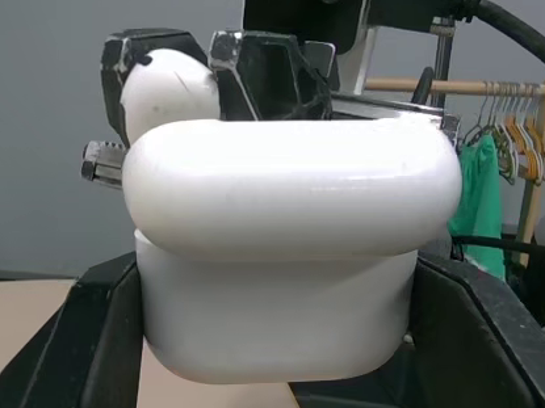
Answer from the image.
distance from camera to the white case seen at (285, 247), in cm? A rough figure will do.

7 cm

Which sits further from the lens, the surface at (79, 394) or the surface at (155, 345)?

The surface at (155, 345)

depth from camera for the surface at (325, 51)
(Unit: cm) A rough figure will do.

16 cm

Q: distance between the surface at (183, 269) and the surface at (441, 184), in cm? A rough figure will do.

4 cm

